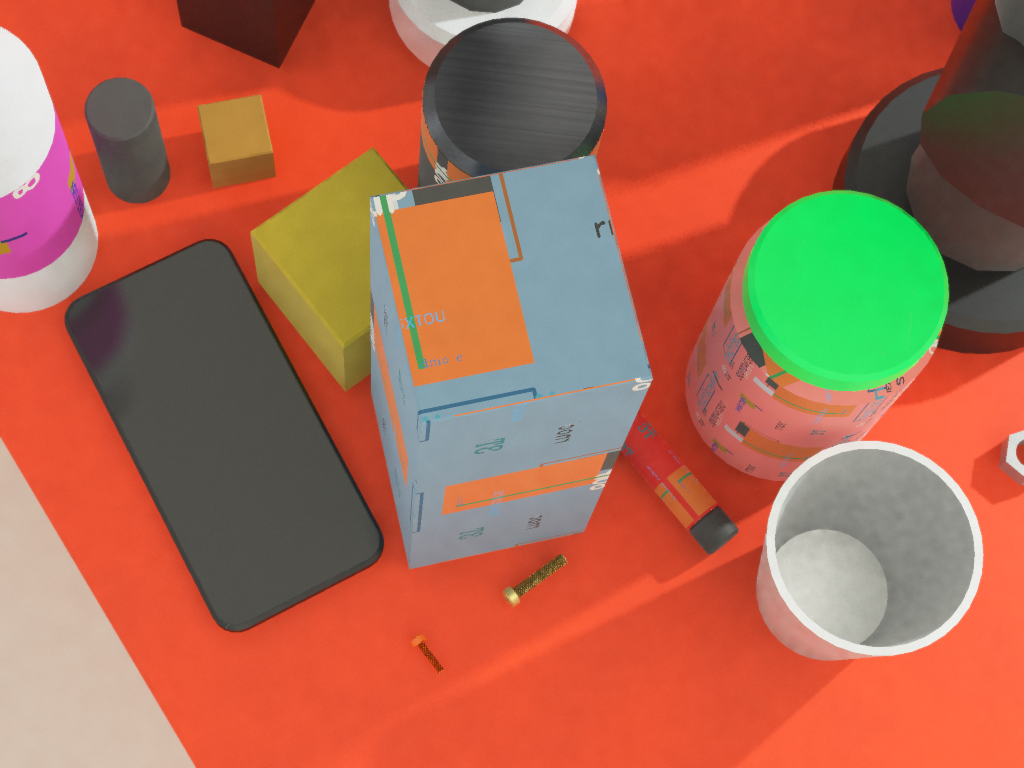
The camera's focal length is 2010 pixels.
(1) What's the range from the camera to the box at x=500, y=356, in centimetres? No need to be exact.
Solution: 59 cm
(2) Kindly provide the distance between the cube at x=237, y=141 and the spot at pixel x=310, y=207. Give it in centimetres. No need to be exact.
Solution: 6 cm
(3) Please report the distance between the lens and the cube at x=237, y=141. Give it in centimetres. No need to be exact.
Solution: 80 cm
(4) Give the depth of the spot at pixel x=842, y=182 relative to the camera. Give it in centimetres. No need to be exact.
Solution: 81 cm
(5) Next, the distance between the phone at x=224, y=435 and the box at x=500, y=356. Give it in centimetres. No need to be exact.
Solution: 22 cm
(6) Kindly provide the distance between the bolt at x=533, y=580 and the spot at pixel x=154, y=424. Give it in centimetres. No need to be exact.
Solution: 16 cm
